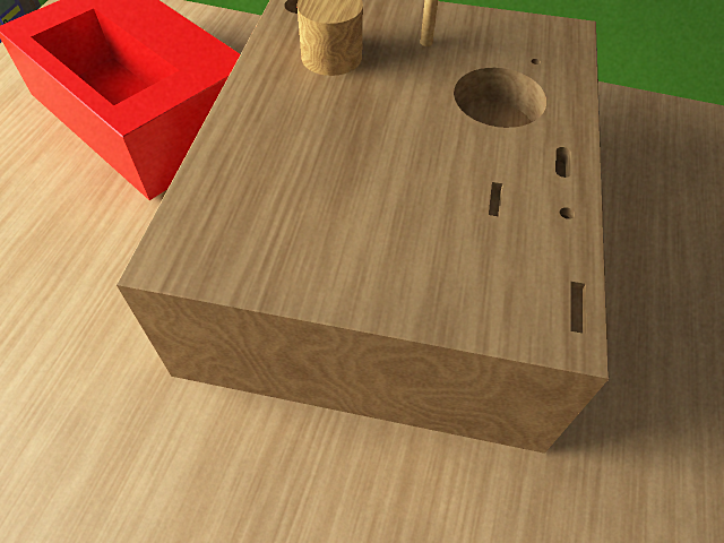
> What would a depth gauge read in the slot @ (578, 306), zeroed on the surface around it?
approximately 4 millimeters
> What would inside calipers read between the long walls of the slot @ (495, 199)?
approximately 4 millimeters
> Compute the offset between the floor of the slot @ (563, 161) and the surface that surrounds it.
approximately 8 millimeters
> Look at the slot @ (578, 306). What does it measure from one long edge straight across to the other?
approximately 5 millimeters
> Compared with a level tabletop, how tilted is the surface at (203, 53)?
approximately 0°
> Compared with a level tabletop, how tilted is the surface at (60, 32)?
approximately 90°
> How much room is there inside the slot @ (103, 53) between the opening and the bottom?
approximately 34 millimeters
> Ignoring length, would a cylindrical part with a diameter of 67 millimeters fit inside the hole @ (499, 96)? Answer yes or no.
no
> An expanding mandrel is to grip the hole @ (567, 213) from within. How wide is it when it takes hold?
approximately 6 millimeters
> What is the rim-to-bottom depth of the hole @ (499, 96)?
approximately 19 millimeters
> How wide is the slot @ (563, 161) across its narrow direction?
approximately 6 millimeters
